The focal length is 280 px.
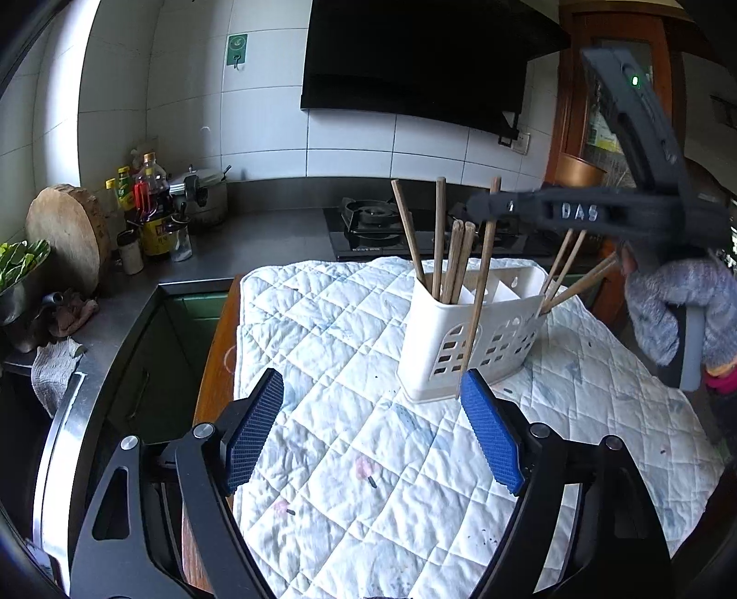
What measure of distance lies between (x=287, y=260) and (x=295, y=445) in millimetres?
481

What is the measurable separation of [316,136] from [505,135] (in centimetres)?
78.2

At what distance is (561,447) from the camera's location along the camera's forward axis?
0.062 m

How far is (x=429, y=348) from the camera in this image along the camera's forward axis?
0.276 m

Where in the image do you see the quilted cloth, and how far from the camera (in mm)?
(350, 368), 362 mm

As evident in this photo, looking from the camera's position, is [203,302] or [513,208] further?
[203,302]

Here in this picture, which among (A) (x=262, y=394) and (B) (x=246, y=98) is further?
(B) (x=246, y=98)

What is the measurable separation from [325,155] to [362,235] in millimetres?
406

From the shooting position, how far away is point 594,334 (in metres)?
0.452

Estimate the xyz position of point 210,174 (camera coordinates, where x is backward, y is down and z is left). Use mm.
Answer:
(-727, -387, 505)

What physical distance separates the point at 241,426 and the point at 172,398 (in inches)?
25.93

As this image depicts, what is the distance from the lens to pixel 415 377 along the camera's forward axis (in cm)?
30.5

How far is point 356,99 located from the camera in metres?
0.802

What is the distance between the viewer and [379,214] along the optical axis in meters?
0.867

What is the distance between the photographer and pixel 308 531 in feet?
0.603

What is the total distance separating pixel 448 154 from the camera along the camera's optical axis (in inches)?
41.29

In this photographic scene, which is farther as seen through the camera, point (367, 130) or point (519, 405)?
point (367, 130)

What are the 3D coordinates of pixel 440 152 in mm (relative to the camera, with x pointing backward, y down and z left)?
(-1041, -598, -283)

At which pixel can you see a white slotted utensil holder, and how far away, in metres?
(486, 324), 0.270 metres
